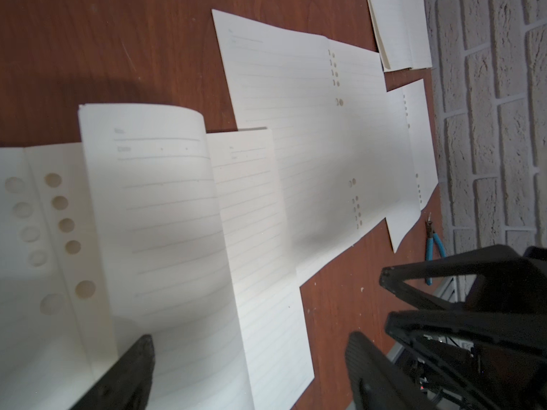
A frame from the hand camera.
How far is it from the fingertips to the page at (245, 170), in centimetres?
10.7 centimeters.

